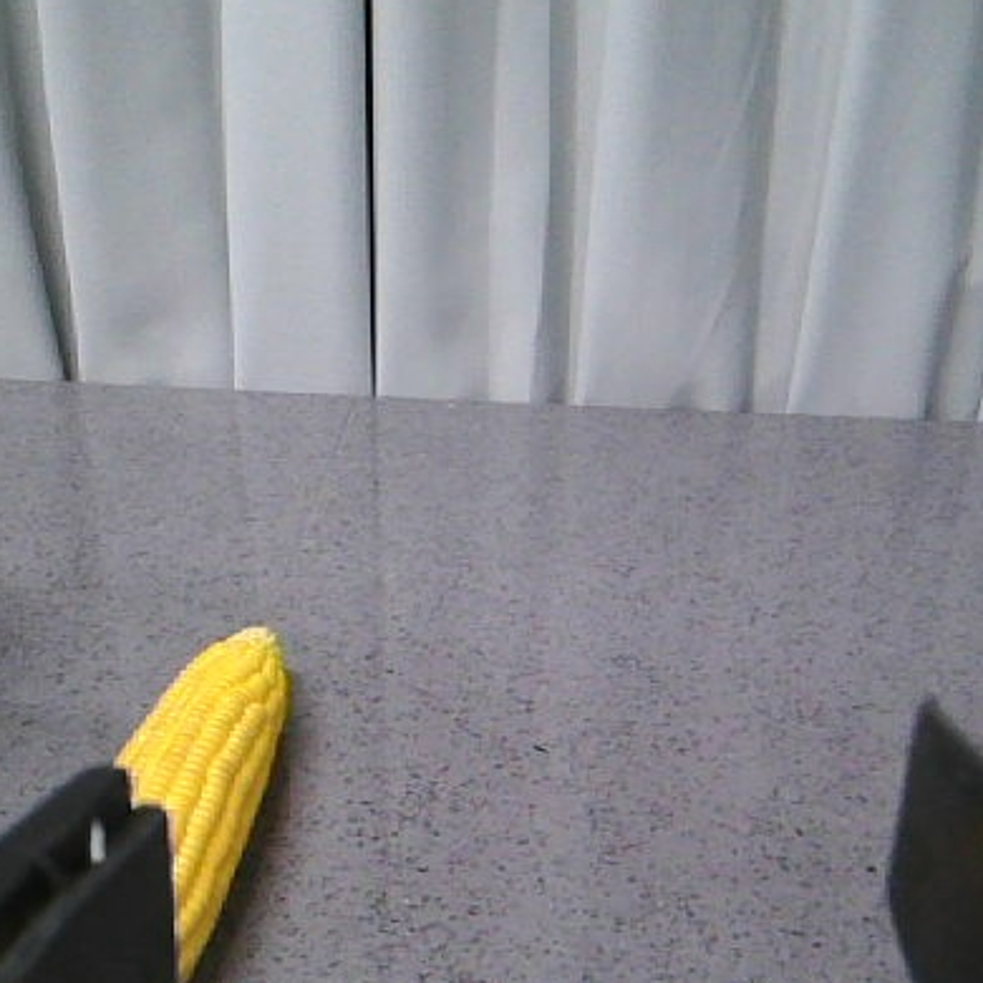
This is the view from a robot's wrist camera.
What's the horizontal offset of the corn seen at (197, 759) from the tool tip in this view? Measure in cm. Use signs: + is right. Answer: -10.2
Compute the distance along the gripper's forward axis from the finger tips to the corn seen at (197, 759). Measure in cm. Answer: 24.5
